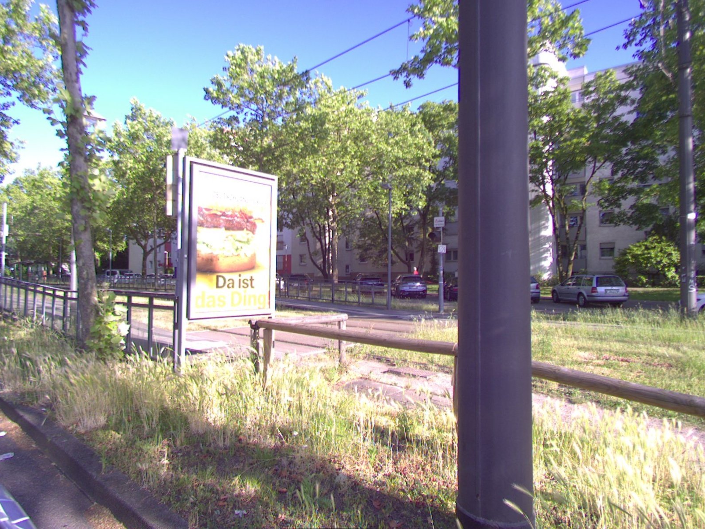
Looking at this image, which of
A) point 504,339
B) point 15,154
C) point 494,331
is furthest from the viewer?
point 15,154

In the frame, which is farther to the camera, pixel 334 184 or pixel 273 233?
pixel 334 184

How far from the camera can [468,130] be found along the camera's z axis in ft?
7.06

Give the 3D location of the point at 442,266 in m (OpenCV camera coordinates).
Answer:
(9.52, 0.21, 47.15)

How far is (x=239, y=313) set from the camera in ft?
18.8

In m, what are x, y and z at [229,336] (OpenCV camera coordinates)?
(-2.72, 1.54, 9.60)

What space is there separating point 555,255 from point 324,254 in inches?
847

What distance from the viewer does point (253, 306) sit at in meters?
5.94

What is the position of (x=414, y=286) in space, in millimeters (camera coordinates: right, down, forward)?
(3616, 1262, 26030)

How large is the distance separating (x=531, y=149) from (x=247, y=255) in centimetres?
451

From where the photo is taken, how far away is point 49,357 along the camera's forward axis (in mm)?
6815

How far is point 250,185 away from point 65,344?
13.9 ft

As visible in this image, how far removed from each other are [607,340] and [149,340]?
9.30 metres

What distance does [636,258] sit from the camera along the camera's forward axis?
1313 inches

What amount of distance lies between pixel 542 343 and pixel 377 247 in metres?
33.8

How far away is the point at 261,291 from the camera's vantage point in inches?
239

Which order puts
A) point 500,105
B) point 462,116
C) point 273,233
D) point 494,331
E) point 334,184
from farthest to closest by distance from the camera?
point 334,184
point 494,331
point 273,233
point 462,116
point 500,105

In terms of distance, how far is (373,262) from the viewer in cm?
5208

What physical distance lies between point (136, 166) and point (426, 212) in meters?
22.8

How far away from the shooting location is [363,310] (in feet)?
53.6

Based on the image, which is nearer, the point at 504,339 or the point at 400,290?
the point at 504,339

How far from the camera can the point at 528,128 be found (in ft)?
6.50

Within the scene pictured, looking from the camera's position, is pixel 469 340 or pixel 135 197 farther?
pixel 135 197
